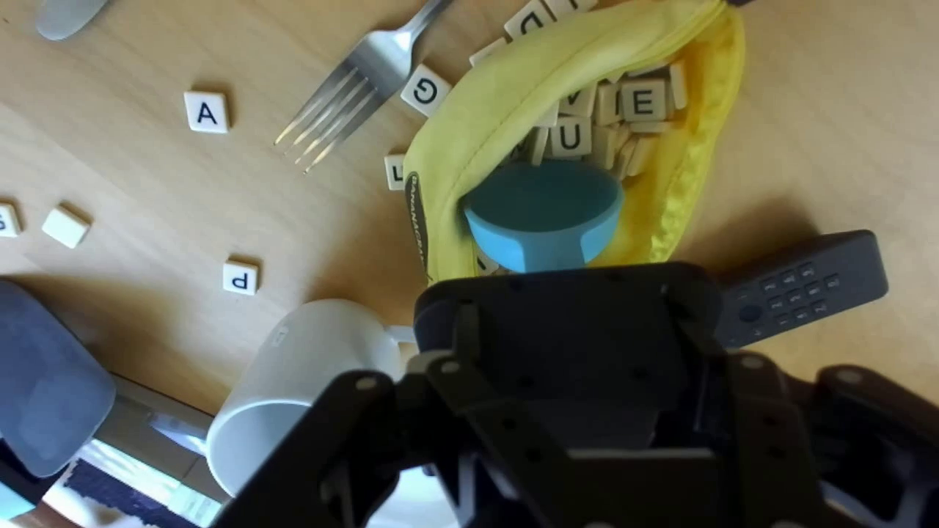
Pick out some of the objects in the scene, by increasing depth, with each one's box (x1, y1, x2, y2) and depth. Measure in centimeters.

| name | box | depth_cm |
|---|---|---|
| yellow banana pouch | [404, 0, 745, 283] | 21.5 |
| silver fork | [274, 0, 453, 174] | 25.5 |
| white mug | [207, 299, 414, 496] | 26.4 |
| black remote control | [715, 230, 888, 348] | 27.7 |

